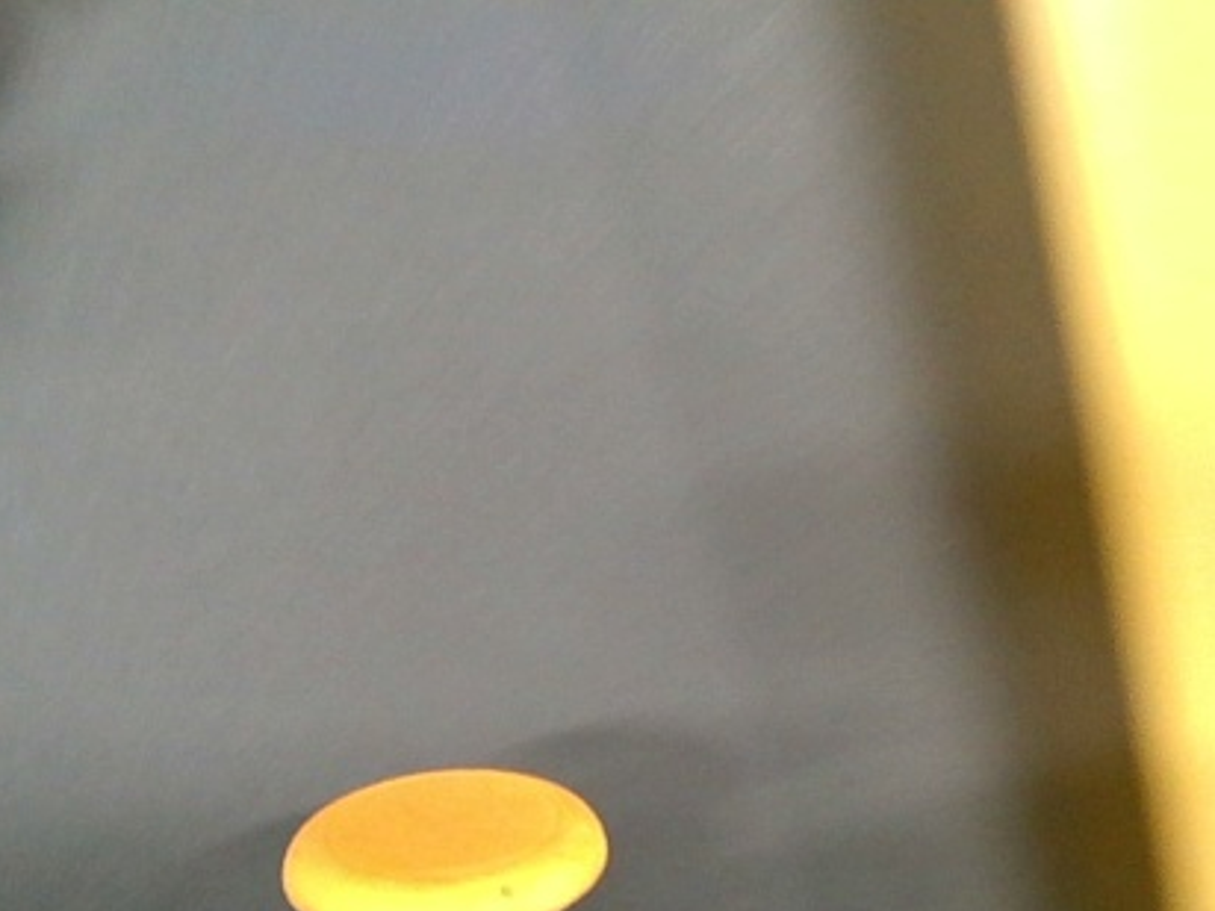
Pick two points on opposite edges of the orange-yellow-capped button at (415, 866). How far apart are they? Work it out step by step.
Physical size ≈ 4.0 cm
Endpoints: (288, 892), (603, 829)
Apparent size = √((603 − 288)² + (892 − 829)²) = 321 px
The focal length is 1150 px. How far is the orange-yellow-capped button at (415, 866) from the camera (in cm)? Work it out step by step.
Distance from the camera = focal length × physical size / apparent size = 1150 × 4.0 / 321 = 14.3 cm
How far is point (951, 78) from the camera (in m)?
0.176
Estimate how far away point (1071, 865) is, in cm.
20.4
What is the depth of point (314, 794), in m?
0.188
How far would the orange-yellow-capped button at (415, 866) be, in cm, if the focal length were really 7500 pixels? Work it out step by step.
Distance from the camera = focal length × physical size / apparent size = 7500 × 4.0 / 321 = 93.5 cm
